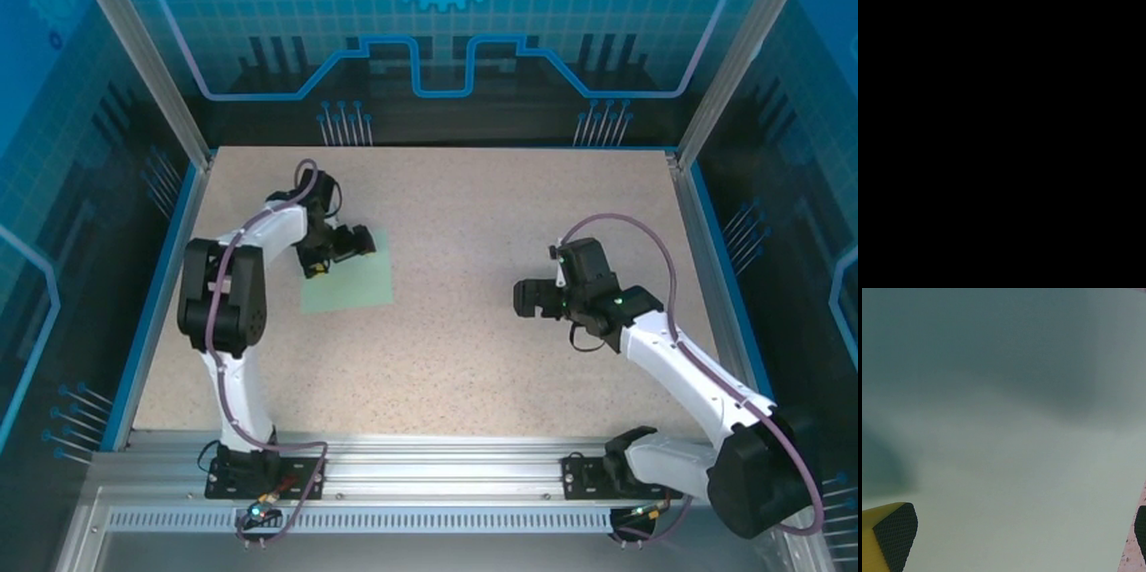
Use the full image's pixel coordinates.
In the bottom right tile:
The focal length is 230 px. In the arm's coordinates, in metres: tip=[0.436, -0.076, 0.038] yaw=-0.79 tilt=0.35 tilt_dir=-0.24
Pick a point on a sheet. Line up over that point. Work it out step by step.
Sheet: at (1011, 436)
Where the gripper would land: (1010, 484)
Offset right in the picture: about 0.001 m
Offset up in the picture: about 0.025 m
Picture right, in the arm's axes = (cos(yaw), sin(yaw)) = (cos(-0.79), sin(-0.79)) = (0.704, -0.710)
Picture up, in the arm's axes = (-sin(yaw), cos(yaw)) = (0.710, 0.704)
Move = offset right * picture right + offset up * picture up = 0.001 * (0.704, -0.710) + 0.025 * (0.710, 0.704) = (0.018, 0.017) m
Goal = tip + move = (0.436, -0.076) + (0.018, 0.017) = (0.454, -0.059) m
Length of the move = sqrt(0.018^2 + 0.017^2) = 0.025 m
Already lined up (within 0.02 m)? 0.025 >= 0.02, so no
